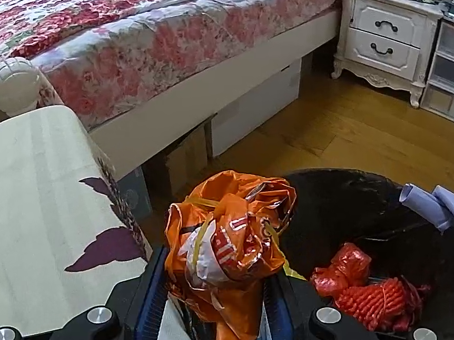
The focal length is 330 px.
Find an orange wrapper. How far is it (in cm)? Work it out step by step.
Position in the image: (221, 235)
Edges: (168, 255), (276, 272)
Size in pixels = sqrt((276 - 168)**2 + (272 - 255)**2) = 109 px
Actual size ~ 3.2 cm
Distance = focal length * actual size / size in pixels = 330 * 3.2 / 109 = 9.7 cm
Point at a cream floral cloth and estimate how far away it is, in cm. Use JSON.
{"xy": [2, 230], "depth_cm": 19.0}
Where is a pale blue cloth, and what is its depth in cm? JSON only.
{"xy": [444, 208], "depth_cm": 13.0}
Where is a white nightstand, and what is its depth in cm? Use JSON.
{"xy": [386, 42], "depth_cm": 140.3}
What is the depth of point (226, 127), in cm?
117.9
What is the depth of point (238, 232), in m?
0.088
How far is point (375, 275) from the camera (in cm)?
32.2
